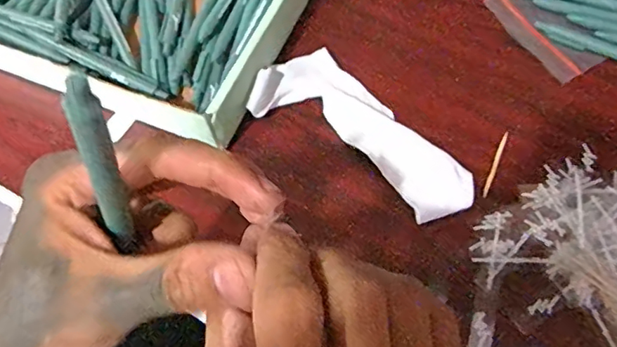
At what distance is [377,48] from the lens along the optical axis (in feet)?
1.472

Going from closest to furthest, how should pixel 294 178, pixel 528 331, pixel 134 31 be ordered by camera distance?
pixel 528 331 < pixel 294 178 < pixel 134 31

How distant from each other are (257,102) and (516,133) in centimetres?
20.3

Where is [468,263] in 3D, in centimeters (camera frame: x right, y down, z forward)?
(11.3, 6.3, 37.6)

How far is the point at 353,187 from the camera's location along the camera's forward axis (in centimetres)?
39.5

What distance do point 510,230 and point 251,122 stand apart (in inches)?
8.17

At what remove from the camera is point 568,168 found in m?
0.399

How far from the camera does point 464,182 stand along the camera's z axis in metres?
0.389

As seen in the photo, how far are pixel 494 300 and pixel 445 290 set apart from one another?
33 mm

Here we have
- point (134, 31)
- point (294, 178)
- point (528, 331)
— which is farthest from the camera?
point (134, 31)

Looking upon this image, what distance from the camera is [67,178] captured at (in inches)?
7.93

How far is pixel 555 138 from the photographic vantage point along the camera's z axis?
1.346 feet

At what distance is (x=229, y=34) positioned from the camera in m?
0.437

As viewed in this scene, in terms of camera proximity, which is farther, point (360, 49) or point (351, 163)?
point (360, 49)

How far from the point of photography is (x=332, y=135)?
41.4cm

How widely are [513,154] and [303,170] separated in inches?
6.32

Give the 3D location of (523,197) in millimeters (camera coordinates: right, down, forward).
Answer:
(158, 18, 392)

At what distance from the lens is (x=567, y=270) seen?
36.6 centimetres

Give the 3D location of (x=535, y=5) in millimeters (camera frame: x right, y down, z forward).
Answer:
(191, -142, 451)

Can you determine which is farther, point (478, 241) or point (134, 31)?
point (134, 31)

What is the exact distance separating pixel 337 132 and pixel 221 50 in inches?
4.56

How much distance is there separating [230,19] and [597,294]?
34.3 cm
